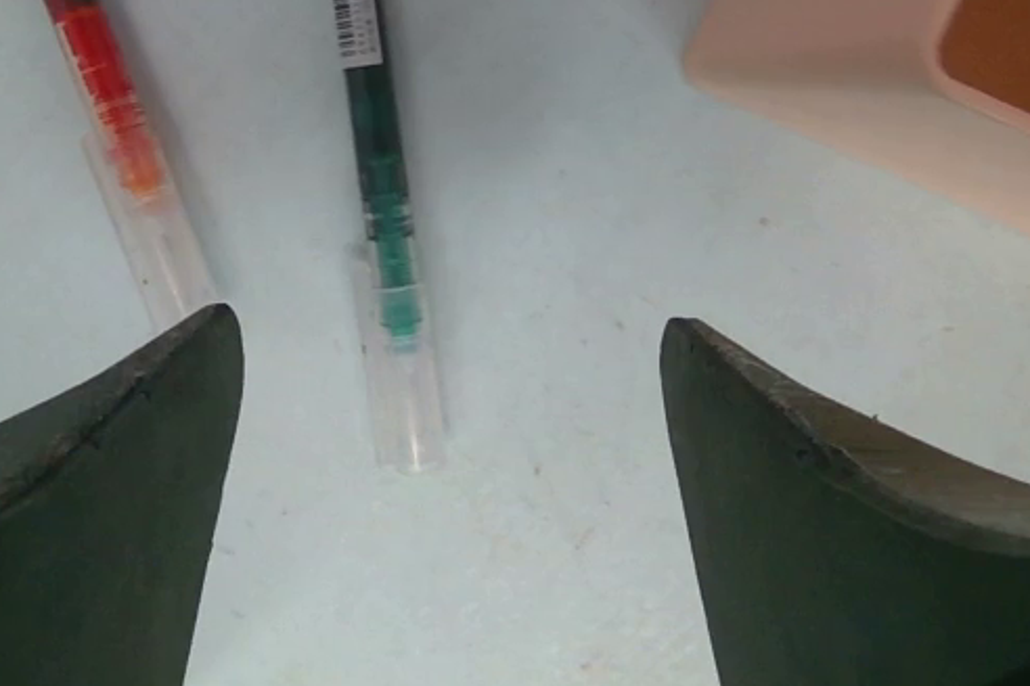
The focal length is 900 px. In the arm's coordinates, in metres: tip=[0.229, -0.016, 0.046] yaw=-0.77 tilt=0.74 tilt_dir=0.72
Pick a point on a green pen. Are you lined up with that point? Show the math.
Green pen: pixel (392, 293)
Going straight down, the gripper lands at: (434, 295)
Error right in the picture ~ -0.009 m
Error up in the picture ~ 0.002 m
Picture right, in the arm's axes = (cos(yaw), sin(yaw)) = (cos(-0.77), sin(-0.77)) = (0.718, -0.696)
Picture up, in the arm's axes = (-sin(yaw), cos(yaw)) = (0.696, 0.718)
Move = error right * picture right + error up * picture up = -0.009 * (0.718, -0.696) + 0.002 * (0.696, 0.718) = (-0.005, 0.008) m
New position = tip + move = (0.229, -0.016) + (-0.005, 0.008) = (0.224, -0.008) m
Length of the move = sqrt((-0.005)**2 + 0.008**2) = 0.009 m
Lined up (within 0.02 m)? 0.009 < 0.02, so yes
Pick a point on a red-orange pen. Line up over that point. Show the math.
Red-orange pen: pixel (126, 157)
Going straight down, the gripper lands at: (434, 295)
Error right in the picture ~ -0.060 m
Error up in the picture ~ 0.030 m
Picture right, in the arm's axes = (cos(yaw), sin(yaw)) = (cos(-0.77), sin(-0.77)) = (0.718, -0.696)
Picture up, in the arm's axes = (-sin(yaw), cos(yaw)) = (0.696, 0.718)
Move = error right * picture right + error up * picture up = -0.060 * (0.718, -0.696) + 0.030 * (0.696, 0.718) = (-0.022, 0.063) m
New position = tip + move = (0.229, -0.016) + (-0.022, 0.063) = (0.207, 0.047) m
Length of the move = sqrt((-0.022)**2 + 0.063**2) = 0.067 m
Lined up before moving (within 0.02 m)? 0.067 >= 0.02, so no
